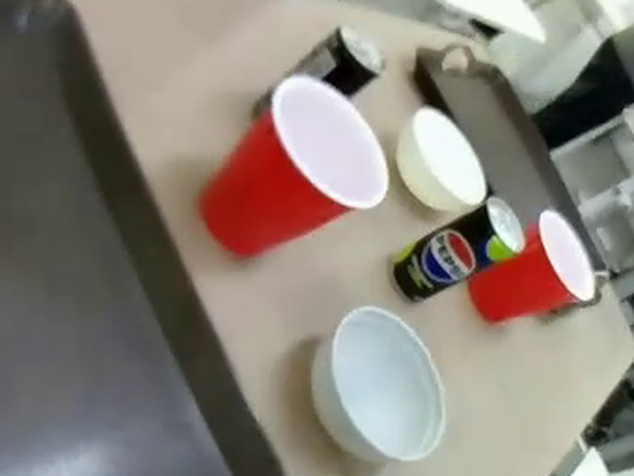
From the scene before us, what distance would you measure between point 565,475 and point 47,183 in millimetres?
863

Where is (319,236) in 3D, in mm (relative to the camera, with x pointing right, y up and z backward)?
(2, 2, -554)

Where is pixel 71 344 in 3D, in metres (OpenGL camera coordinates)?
(-0.135, -0.055, -0.352)

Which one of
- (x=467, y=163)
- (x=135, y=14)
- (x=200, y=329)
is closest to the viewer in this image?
(x=200, y=329)

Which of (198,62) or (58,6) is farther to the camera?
(198,62)

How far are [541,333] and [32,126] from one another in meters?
0.613

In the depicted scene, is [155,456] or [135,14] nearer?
[155,456]

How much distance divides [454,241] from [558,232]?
18.2 centimetres

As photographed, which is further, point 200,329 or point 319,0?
point 319,0

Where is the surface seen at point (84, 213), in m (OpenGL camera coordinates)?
(-0.142, 0.017, -0.397)

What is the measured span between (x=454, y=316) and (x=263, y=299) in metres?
0.243

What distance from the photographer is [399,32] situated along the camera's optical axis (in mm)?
881

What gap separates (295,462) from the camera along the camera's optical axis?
0.423 m

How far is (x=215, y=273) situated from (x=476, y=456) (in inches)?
11.42

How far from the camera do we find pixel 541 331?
0.777 m

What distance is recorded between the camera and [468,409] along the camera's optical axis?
0.592m

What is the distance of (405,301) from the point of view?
59.8cm

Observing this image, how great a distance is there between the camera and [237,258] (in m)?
0.477

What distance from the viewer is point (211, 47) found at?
1.878 ft

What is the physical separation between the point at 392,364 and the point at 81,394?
0.841ft

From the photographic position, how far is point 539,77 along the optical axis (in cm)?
404.4

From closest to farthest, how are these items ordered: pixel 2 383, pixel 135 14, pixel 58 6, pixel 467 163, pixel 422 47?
pixel 2 383, pixel 58 6, pixel 135 14, pixel 467 163, pixel 422 47

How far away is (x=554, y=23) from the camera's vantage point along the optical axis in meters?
3.830
